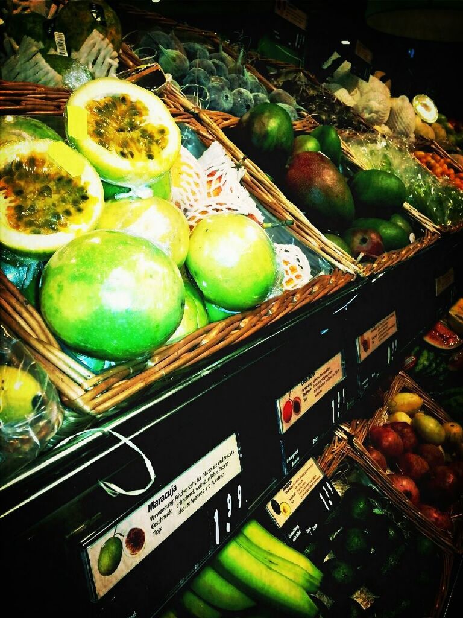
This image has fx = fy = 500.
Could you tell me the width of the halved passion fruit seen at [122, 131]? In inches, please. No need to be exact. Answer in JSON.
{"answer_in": 3}
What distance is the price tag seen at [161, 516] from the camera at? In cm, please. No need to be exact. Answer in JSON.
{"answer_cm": 27}
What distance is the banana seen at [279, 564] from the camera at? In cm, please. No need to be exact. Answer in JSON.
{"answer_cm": 40}
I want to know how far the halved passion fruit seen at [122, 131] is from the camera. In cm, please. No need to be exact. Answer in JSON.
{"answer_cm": 30}
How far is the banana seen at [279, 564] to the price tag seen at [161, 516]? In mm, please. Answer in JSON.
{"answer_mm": 174}
